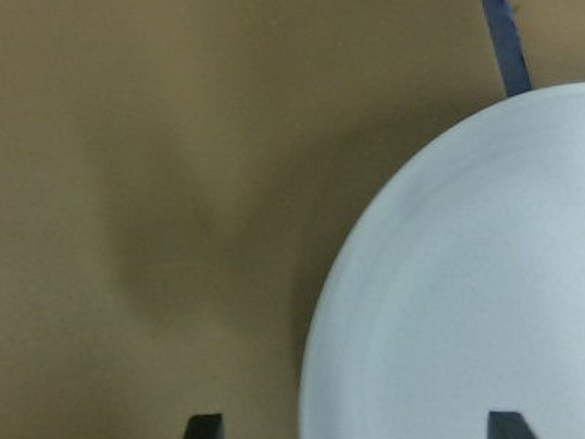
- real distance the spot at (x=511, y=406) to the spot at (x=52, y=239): 16.1 cm.
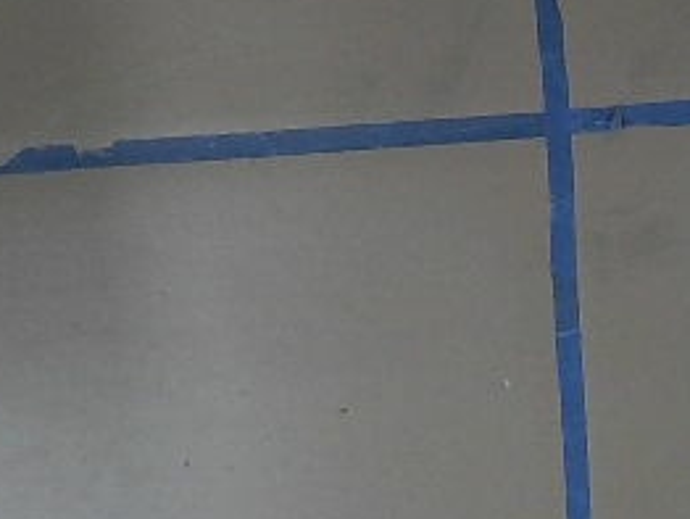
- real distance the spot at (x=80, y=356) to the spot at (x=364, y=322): 11.5 cm.
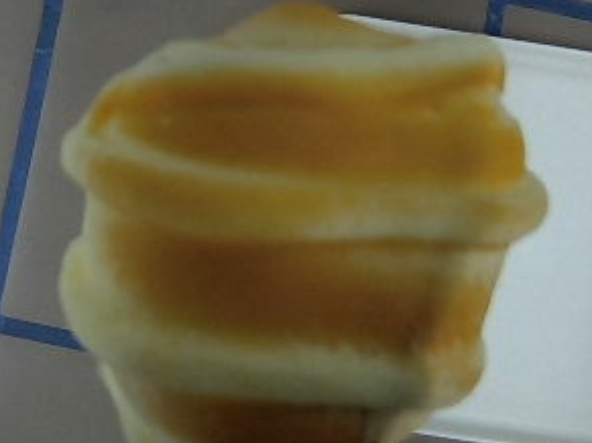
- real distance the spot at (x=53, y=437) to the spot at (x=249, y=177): 45.6 cm.
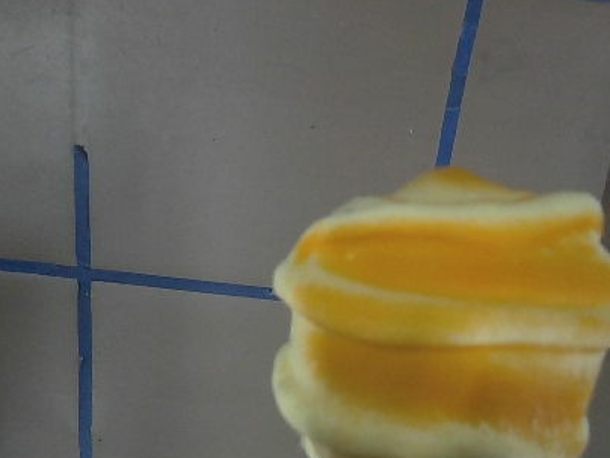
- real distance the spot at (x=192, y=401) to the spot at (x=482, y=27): 35.8 cm.
